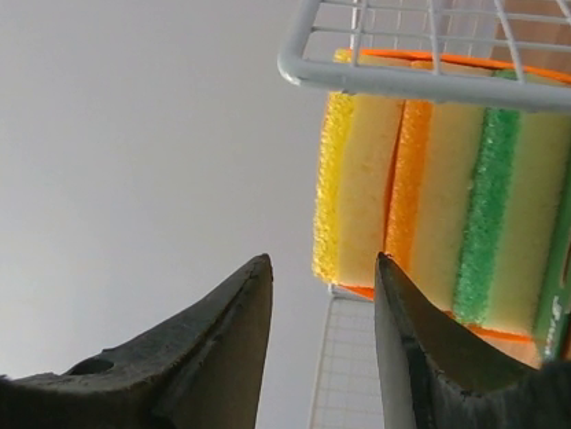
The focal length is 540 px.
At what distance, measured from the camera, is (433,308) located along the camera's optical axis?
0.341ft

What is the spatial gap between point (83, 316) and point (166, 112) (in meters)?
0.229

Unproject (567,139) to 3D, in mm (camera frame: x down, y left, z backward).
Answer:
(-20, -77, -139)

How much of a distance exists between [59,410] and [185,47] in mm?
352

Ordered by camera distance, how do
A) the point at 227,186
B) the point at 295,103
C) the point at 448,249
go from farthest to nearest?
1. the point at 227,186
2. the point at 295,103
3. the point at 448,249

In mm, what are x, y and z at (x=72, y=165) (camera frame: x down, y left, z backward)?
(-38, 164, -434)

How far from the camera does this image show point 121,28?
0.370 m

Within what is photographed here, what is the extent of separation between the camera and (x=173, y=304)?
48.6cm

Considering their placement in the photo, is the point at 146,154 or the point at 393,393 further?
the point at 146,154

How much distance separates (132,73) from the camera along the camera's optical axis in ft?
1.270

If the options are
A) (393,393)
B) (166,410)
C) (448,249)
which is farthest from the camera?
(448,249)

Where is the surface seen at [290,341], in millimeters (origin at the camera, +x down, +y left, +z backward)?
(112, -5, -479)

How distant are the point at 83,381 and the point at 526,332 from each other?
0.423 ft

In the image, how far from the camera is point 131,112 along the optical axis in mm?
403

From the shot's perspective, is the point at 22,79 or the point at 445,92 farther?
the point at 22,79

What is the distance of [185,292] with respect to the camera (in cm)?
47.6

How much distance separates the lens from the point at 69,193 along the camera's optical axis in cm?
44.8

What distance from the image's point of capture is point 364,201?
0.564 ft

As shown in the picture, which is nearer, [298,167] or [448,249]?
[448,249]

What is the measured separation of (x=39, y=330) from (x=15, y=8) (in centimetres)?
30.1

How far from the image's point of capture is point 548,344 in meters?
0.134

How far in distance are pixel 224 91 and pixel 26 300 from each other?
28.8 centimetres

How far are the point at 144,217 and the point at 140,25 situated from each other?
0.500 feet
